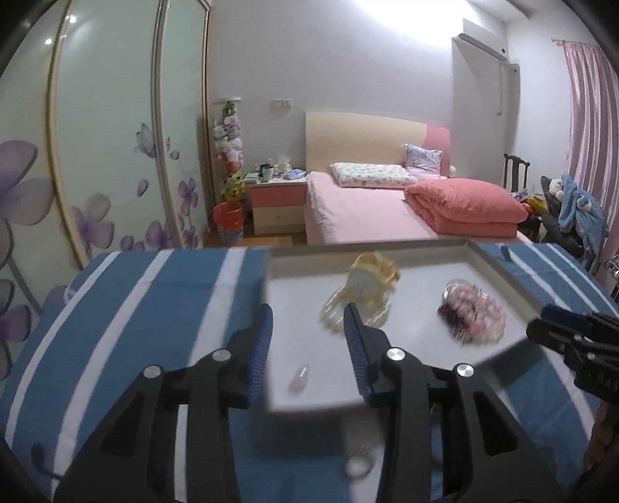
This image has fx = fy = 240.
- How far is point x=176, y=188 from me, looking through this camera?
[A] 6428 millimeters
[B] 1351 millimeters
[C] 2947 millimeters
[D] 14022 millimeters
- B
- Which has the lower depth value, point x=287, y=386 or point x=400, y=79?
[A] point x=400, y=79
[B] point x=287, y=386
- B
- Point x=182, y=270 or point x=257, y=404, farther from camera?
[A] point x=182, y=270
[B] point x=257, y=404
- A
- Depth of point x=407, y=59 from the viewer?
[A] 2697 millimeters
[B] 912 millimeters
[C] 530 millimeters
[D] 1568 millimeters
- D
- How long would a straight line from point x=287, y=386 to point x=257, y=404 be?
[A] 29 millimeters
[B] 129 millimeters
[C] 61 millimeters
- A
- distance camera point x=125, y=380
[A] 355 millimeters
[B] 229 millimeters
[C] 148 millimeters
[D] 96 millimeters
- C
